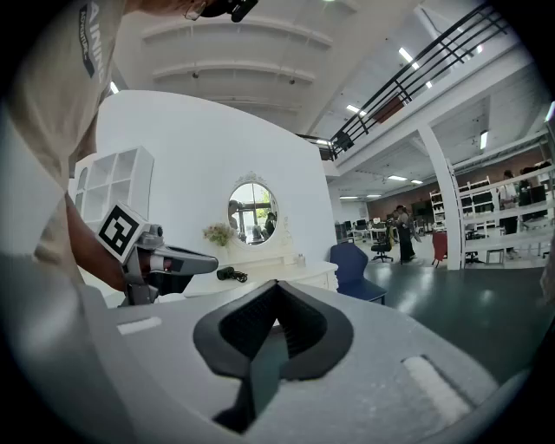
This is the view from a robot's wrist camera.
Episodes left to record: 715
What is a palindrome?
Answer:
A palindrome is a word or phrase that reads the same forwards and backwards.
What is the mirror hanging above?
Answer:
A white table.
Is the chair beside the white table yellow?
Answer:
No, it's blue.
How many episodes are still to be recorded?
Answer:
There are 715 episodes still to be recorded.
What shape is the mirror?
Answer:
Roughly round.
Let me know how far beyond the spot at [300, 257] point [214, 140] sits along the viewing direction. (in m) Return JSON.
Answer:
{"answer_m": 0.21}
